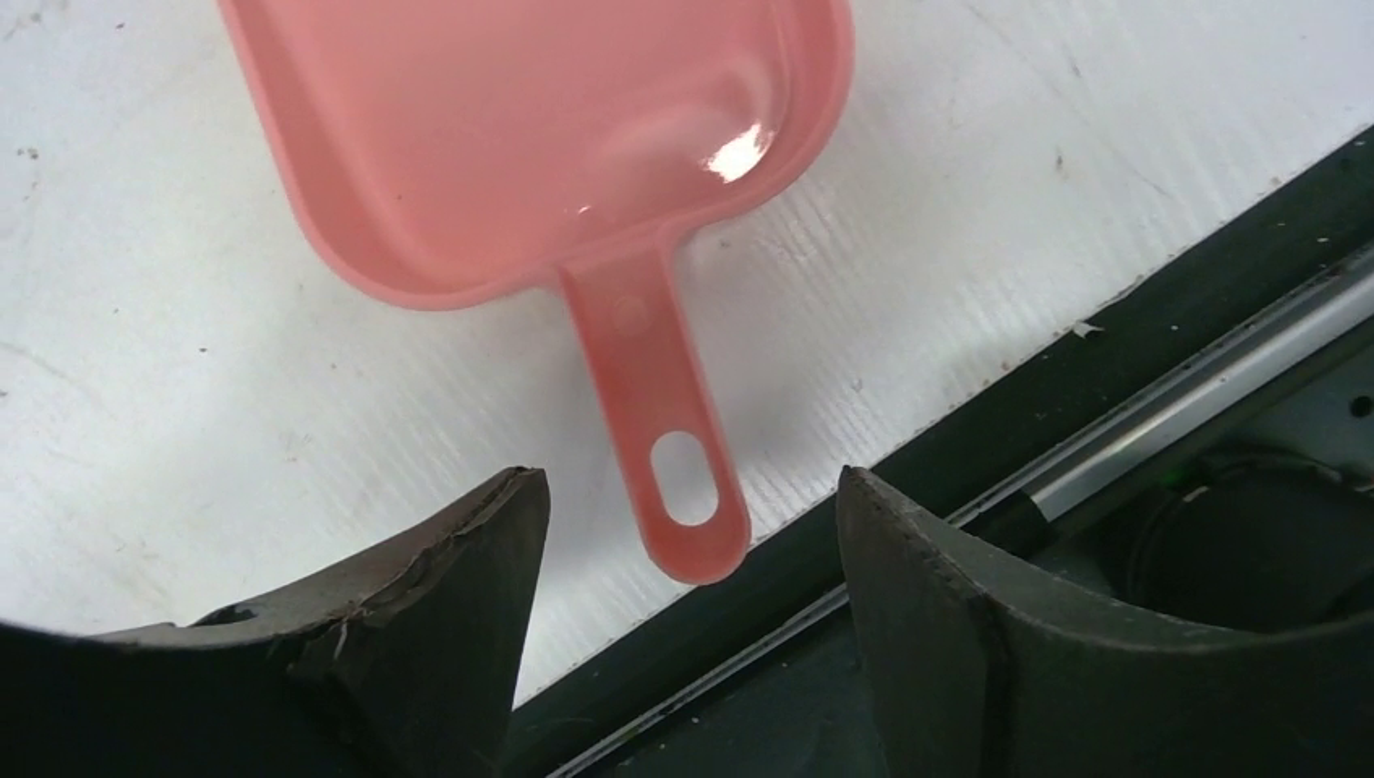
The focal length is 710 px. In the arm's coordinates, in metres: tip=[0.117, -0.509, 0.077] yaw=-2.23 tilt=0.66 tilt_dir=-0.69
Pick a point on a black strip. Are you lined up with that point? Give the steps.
Black strip: at (1309, 226)
Where the gripper would land, going straight down: (700, 458)
Error right in the picture ≈ 0.171 m
Error up in the picture ≈ 0.054 m
Picture right, in the arm's axes = (cos(yaw), sin(yaw)) = (cos(-2.23), sin(-2.23)) = (-0.612, -0.790)
Picture up, in the arm's axes = (-sin(yaw), cos(yaw)) = (0.790, -0.612)
Move = error right × picture right + error up × picture up = 0.171 × (-0.612, -0.790) + 0.054 × (0.790, -0.612) = (-0.062, -0.168) m
New position = tip + move = (0.117, -0.509) + (-0.062, -0.168) = (0.055, -0.677) m
Distance to move = √((-0.062)² + (-0.168)²) = 0.179 m
Lined up (within 0.02 m)? 0.179 ≥ 0.02, so no
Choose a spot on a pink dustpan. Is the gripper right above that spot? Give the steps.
Pink dustpan: at (517, 138)
Where the gripper would land, going straight down: (700, 458)
Error right in the picture ≈ -0.049 m
Error up in the picture ≈ 0.077 m
Picture right, in the arm's axes = (cos(yaw), sin(yaw)) = (cos(-2.23), sin(-2.23)) = (-0.612, -0.790)
Picture up, in the arm's axes = (-sin(yaw), cos(yaw)) = (0.790, -0.612)
Move = error right × picture right + error up × picture up = -0.049 × (-0.612, -0.790) + 0.077 × (0.790, -0.612) = (0.091, -0.008) m
New position = tip + move = (0.117, -0.509) + (0.091, -0.008) = (0.208, -0.517) m
Distance to move = √(0.091² + (-0.008)²) = 0.091 m
Lined up (within 0.02 m)? 0.091 ≥ 0.02, so no
